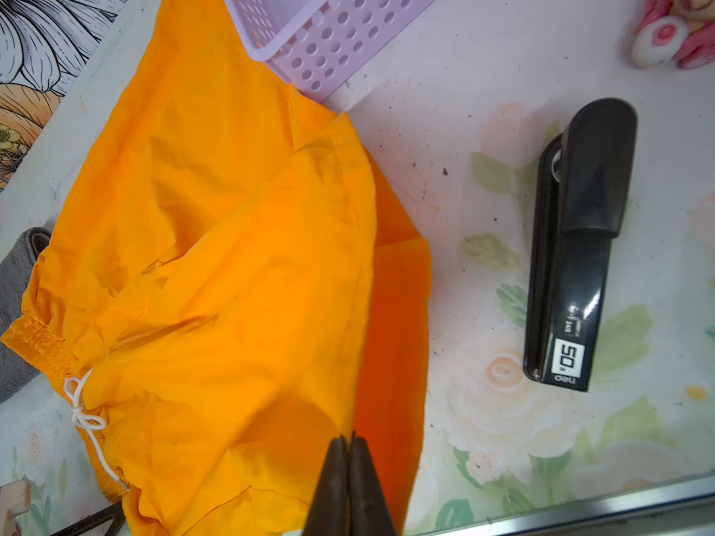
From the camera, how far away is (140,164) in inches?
13.59

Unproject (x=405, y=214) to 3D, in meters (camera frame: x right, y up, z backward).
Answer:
(0.038, 0.039, -0.244)

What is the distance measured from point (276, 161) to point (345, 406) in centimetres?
24.8

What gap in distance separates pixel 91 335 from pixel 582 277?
1.657ft

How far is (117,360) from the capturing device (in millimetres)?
337

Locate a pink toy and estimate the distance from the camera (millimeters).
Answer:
(679, 32), 175 millimeters

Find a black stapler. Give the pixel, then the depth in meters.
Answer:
(577, 250), 0.164 meters

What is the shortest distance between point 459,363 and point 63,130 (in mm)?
686

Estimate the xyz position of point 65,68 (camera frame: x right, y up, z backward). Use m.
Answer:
(-0.473, 0.302, -0.485)

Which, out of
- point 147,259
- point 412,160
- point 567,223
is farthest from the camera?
point 147,259

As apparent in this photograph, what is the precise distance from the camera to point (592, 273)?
0.16 meters

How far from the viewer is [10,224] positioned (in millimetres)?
559

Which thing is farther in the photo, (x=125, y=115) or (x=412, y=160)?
(x=125, y=115)

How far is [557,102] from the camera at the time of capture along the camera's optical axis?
0.711 feet

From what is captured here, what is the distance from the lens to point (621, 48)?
0.20 m

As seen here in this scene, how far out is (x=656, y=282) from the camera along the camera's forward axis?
189mm

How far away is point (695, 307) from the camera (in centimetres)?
18.1

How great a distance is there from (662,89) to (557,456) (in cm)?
22.7

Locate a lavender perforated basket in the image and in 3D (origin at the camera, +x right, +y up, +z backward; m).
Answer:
(321, 46), at (-0.028, 0.158, -0.238)

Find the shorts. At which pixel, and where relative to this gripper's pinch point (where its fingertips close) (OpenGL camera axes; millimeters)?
(205,278), offset (-152, 44, -211)

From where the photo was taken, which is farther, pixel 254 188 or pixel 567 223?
pixel 254 188
